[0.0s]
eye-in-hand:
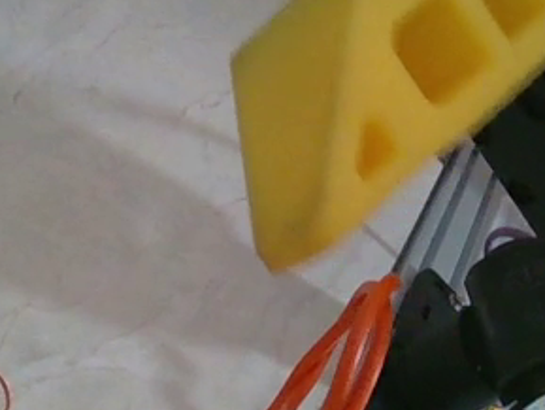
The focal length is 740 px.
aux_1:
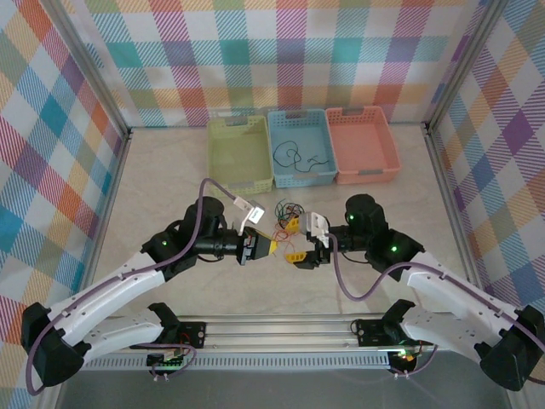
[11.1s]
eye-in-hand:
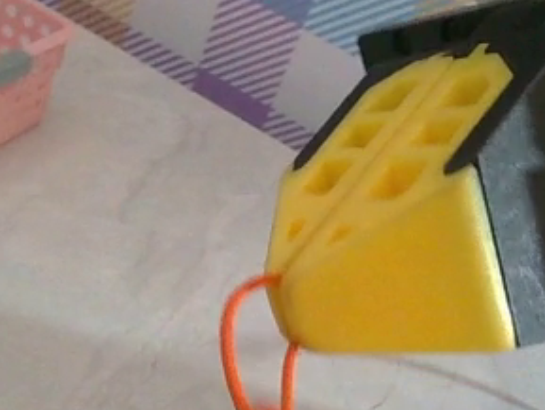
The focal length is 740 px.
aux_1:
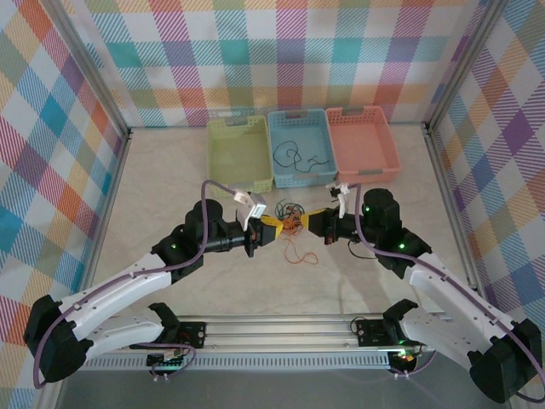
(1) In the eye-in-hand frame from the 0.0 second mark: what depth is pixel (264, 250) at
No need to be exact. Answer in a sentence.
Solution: Pixel (264, 250) sits about 9 cm away.
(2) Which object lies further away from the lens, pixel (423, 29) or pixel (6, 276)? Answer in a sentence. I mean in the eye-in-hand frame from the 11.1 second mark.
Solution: Pixel (6, 276) is more distant.
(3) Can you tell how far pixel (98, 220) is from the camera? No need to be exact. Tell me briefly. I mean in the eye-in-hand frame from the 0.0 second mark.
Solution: Looks like 40 cm.
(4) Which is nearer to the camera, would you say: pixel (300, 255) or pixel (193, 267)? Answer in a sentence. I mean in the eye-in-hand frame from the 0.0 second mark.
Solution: Pixel (300, 255) is closer.
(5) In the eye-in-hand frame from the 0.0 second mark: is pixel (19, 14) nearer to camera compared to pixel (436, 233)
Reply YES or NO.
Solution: YES
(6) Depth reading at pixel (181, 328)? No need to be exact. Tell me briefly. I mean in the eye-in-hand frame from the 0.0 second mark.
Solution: Looks like 40 cm.
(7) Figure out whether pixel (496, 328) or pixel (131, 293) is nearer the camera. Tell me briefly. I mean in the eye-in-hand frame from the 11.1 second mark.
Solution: Pixel (496, 328), by the look of it.
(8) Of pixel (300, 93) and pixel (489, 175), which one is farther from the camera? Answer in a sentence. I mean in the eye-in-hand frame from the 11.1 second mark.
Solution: My answer is pixel (300, 93).
